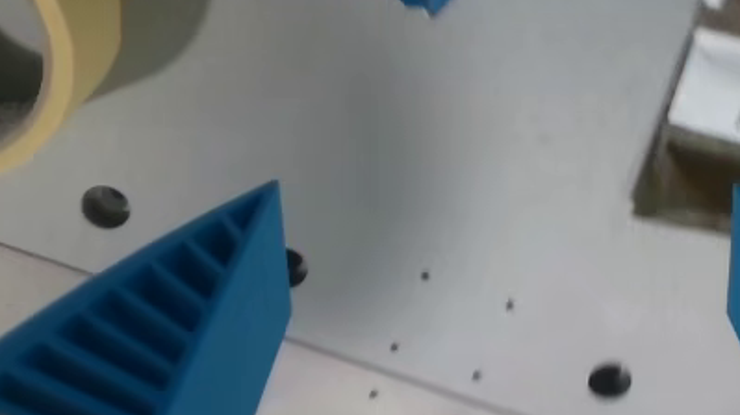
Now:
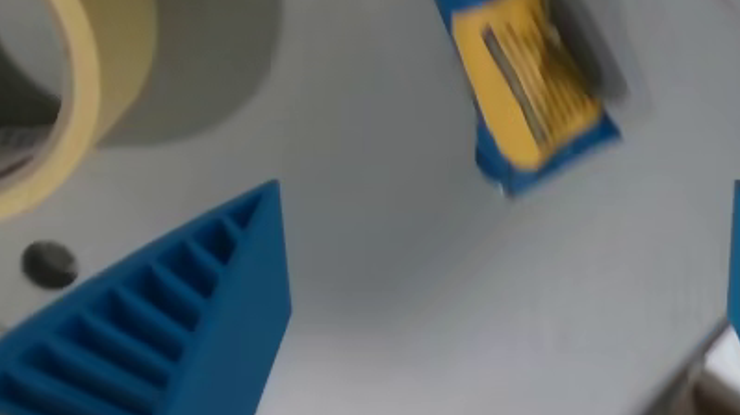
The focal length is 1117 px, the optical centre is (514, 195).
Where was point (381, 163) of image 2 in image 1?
[332, 33]
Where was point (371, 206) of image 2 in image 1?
[338, 73]
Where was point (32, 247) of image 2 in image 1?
[88, 194]
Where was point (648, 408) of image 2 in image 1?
[637, 177]
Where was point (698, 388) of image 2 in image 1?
[671, 143]
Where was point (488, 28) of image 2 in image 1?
out of view
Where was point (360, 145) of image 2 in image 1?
[309, 22]
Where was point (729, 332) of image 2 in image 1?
[679, 84]
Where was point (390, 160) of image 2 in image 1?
[338, 27]
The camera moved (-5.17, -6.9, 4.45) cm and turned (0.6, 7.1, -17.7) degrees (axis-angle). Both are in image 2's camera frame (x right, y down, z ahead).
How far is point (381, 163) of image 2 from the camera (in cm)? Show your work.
Match in image 1: (332, 33)
Lens distortion: small
Without the rotation = (332, 33) rotated by (-0.6, -7.1, 17.7) degrees = (247, -29)
Parallax in y = -29 − 163 = -192 px
Pixels from centre = -29 − 195 = -224 px
Depth = (focal length × move down − pixels from centre × move ahead) / parallax = (1117 × (-6.9) − (-224) × 4.45) / (-192) = (-7707.3 − (-996.8)) / (-192) = -6710.5 / (-192) = 35.0 cm
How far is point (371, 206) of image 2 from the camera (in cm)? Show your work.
Match in image 1: (338, 73)
Lens distortion: small
Without the rotation = (338, 73) rotated by (-0.6, -7.1, 17.7) degrees = (241, 11)
Parallax in y = 11 − 206 = -195 px
Pixels from centre = 11 − 195 = -184 px
Depth = (focal length × move down − pixels from centre × move ahead) / parallax = (1117 × (-6.9) − (-184) × 4.45) / (-195) = (-7707.3 − (-818.8)) / (-195) = -6888.5 / (-195) = 35.3 cm
